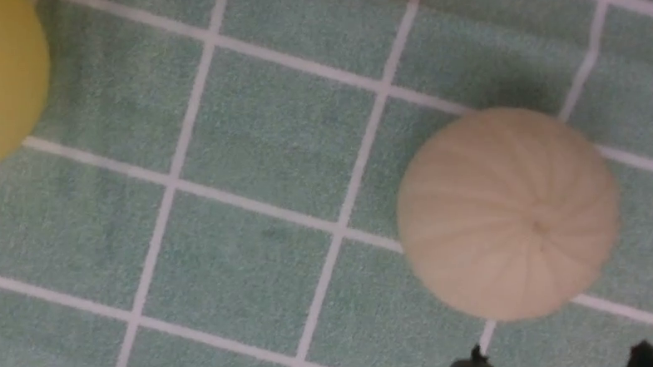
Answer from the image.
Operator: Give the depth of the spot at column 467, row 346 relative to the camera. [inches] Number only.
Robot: 8.3
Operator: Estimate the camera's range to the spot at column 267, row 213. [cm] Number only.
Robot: 20.4
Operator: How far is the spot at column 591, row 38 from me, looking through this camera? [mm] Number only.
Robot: 207
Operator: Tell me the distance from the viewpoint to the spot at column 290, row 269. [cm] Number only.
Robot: 20.6
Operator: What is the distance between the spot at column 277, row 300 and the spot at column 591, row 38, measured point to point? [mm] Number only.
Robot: 107
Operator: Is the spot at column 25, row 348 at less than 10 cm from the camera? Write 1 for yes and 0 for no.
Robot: 0
